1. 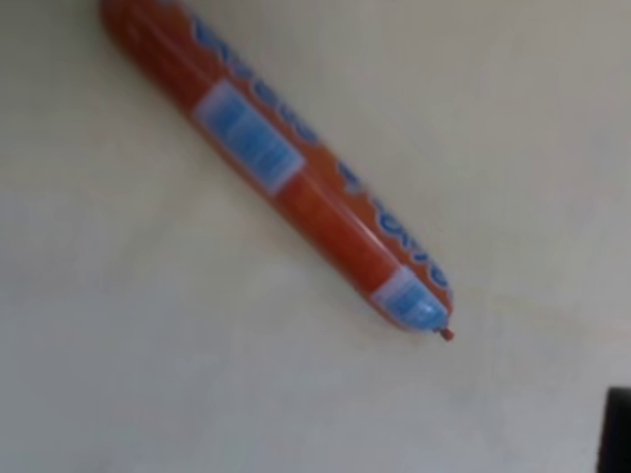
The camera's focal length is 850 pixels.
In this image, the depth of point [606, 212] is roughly 0.321m.
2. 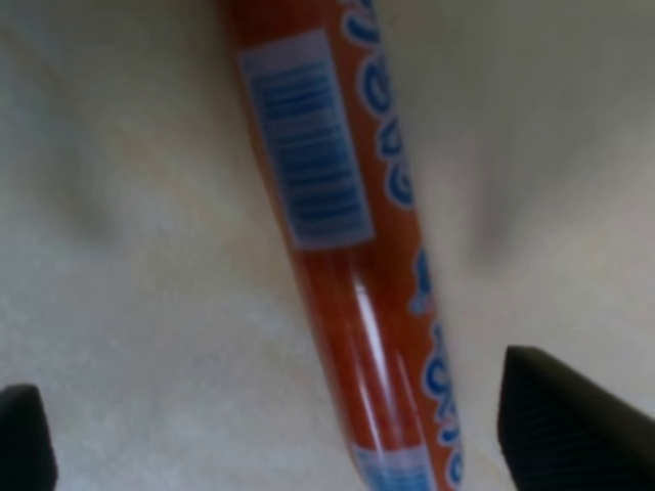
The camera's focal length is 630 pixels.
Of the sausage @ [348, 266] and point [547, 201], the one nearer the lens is the sausage @ [348, 266].
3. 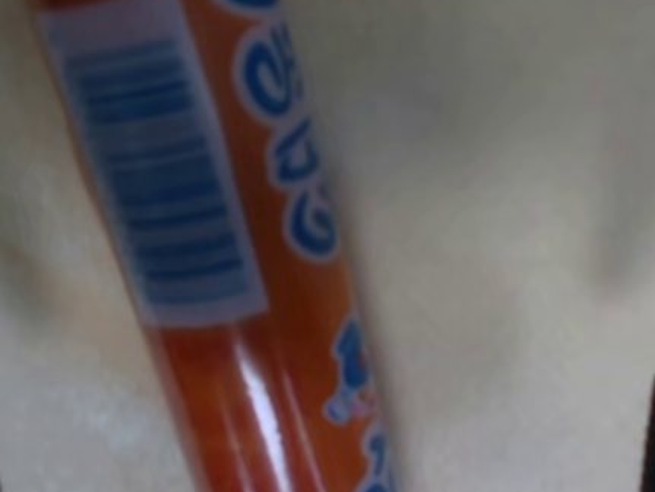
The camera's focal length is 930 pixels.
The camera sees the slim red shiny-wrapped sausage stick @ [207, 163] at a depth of 0.107m.
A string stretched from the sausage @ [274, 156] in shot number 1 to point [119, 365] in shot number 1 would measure 0.101m.
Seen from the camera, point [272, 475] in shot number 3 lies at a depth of 0.123m.
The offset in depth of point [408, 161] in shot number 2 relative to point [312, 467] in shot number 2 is -0.033m.
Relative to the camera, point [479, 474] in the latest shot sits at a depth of 0.154m.
